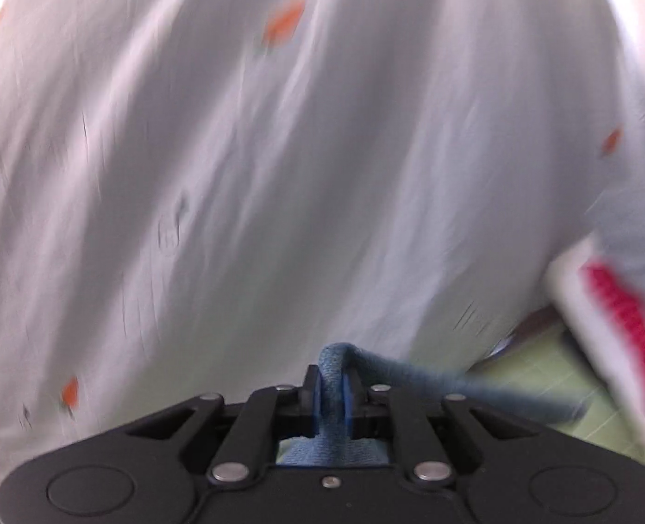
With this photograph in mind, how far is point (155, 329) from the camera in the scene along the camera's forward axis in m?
0.35

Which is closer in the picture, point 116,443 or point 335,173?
point 116,443

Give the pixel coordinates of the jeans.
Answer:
(335, 374)

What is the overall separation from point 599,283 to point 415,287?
0.679 feet

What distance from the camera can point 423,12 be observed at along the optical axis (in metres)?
0.28

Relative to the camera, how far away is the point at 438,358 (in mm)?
399

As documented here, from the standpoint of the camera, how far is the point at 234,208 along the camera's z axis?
332 millimetres

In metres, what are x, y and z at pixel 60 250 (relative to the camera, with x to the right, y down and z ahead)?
(-0.301, -0.020, 0.311)

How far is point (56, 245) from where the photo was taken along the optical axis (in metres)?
0.31

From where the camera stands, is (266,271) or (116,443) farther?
(266,271)

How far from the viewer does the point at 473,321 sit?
1.288 ft

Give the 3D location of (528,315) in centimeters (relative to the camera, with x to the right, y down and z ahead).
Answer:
(28.5, 7.0, 41.0)

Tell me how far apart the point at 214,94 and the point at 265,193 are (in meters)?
0.11

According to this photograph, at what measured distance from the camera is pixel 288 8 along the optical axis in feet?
0.88

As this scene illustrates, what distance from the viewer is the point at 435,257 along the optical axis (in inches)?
13.68

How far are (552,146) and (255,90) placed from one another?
0.34m

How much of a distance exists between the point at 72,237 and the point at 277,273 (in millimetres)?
243

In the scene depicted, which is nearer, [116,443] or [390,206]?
[116,443]
